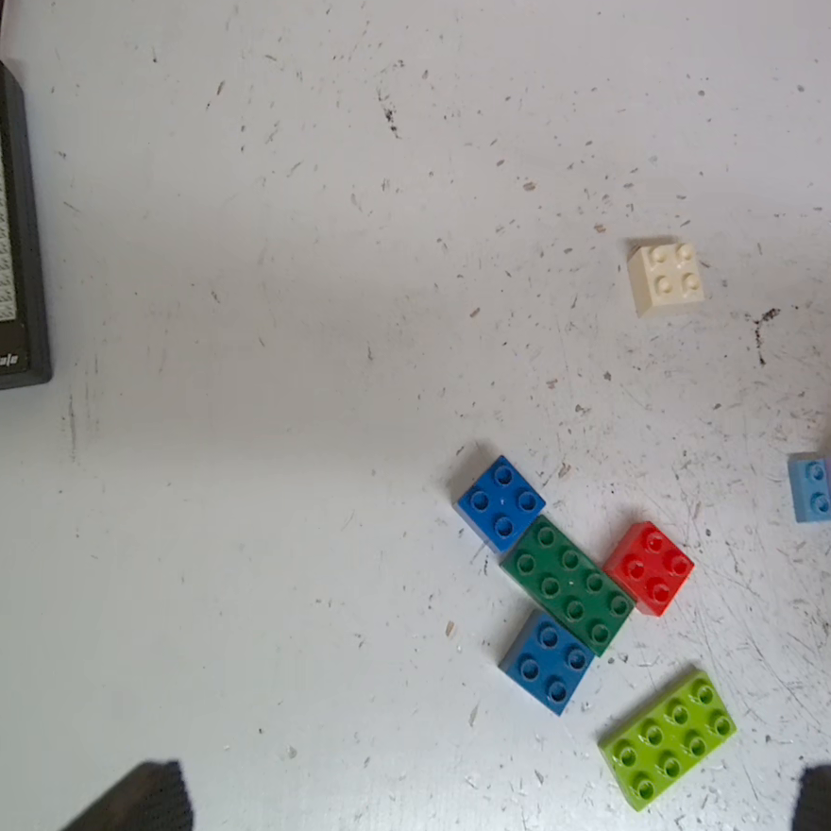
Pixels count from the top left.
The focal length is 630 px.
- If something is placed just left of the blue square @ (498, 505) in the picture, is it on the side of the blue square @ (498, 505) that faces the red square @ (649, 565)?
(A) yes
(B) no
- (B)
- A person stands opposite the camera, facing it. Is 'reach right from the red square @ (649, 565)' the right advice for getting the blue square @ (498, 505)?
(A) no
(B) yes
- (B)
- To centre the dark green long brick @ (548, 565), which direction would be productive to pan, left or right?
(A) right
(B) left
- (A)
